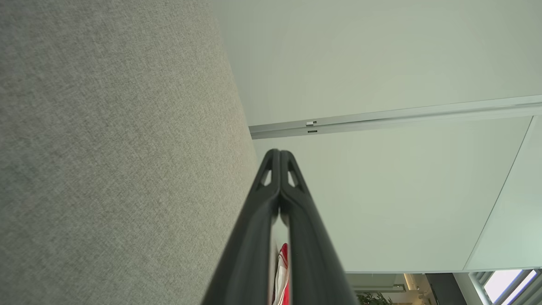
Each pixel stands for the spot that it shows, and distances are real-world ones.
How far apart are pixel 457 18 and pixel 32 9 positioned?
2.740 ft

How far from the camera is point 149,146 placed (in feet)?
0.59

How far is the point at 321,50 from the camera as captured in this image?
66.9 centimetres

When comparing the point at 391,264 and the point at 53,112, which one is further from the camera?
the point at 391,264

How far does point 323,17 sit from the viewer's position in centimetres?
61.7

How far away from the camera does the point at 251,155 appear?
452 millimetres

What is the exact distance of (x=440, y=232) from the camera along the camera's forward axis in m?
1.09

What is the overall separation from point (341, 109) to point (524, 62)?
544mm

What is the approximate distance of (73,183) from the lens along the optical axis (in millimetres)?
124

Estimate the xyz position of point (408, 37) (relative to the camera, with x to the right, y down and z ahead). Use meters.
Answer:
(0.388, -0.326, 0.623)

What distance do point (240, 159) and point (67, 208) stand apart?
265 mm

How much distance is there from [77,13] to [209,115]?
16.2 centimetres

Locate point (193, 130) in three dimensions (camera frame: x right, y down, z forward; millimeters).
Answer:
(-82, -23, 242)

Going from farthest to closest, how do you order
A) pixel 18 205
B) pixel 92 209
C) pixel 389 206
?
pixel 389 206 → pixel 92 209 → pixel 18 205

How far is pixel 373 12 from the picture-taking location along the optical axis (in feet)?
1.96

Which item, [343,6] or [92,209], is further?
[343,6]

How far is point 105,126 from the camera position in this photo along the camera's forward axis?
5.69 inches

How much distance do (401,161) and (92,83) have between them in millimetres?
965

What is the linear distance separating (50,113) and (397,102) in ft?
2.74

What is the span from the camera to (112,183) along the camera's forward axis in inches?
5.83

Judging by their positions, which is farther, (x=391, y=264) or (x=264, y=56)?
(x=391, y=264)

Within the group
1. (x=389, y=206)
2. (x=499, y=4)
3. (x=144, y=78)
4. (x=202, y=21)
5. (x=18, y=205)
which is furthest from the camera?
(x=389, y=206)

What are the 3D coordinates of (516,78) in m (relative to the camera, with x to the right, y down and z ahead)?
(0.748, -0.226, 0.647)
